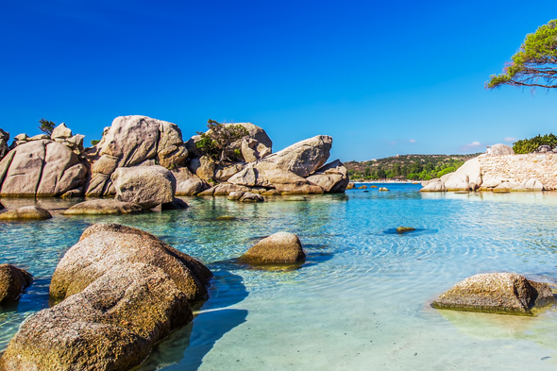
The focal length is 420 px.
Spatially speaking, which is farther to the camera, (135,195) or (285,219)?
(135,195)

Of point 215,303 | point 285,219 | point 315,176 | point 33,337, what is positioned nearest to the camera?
point 33,337

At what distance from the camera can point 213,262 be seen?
30.5ft

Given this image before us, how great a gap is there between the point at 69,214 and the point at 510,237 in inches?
703

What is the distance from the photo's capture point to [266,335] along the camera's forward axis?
4896 mm

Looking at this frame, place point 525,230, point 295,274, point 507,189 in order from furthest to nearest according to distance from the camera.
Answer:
point 507,189 → point 525,230 → point 295,274

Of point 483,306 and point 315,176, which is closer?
point 483,306

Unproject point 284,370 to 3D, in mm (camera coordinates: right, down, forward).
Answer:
(86, 1669, 3924)

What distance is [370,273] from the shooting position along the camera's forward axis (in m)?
7.67

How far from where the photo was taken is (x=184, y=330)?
208 inches

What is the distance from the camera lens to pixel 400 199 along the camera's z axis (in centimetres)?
2793

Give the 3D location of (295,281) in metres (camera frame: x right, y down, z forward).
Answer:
(0.35, 1.66, 7.40)

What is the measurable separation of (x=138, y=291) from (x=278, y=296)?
2.09 meters

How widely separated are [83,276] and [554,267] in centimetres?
781

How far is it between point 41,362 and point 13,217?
647 inches

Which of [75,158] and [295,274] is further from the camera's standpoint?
[75,158]

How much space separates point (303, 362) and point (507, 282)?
2925mm

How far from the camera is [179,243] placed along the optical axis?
1216 centimetres

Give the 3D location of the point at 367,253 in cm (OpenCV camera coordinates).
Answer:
(211, 157, 961)

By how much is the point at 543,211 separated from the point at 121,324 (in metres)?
16.8

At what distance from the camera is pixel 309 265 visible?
8652 millimetres

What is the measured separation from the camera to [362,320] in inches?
202

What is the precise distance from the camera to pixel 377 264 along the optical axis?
27.4 feet
